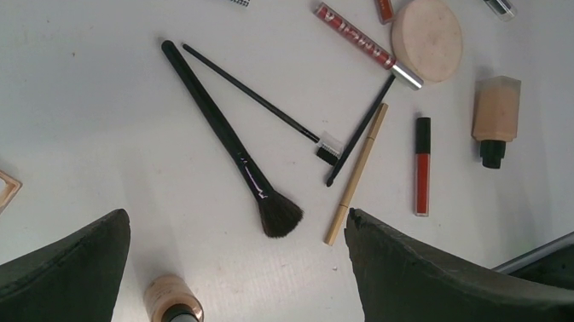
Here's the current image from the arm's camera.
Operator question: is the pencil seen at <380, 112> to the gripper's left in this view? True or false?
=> False.
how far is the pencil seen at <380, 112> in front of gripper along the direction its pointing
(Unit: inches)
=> Only counting the approach direction, the pencil seen at <380, 112> is forward of the fingertip plane by 7.8 inches.
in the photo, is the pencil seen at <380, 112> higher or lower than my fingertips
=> In the photo, the pencil seen at <380, 112> appears higher than the fingertips.
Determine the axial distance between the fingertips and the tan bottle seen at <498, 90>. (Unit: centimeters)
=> For the fingertips to be even with the tan bottle seen at <498, 90>, the arm must advance 23.8 centimeters.
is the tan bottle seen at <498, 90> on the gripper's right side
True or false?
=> True.
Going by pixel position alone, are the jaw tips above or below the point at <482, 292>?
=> In the photo, the jaw tips are above the point at <482, 292>.
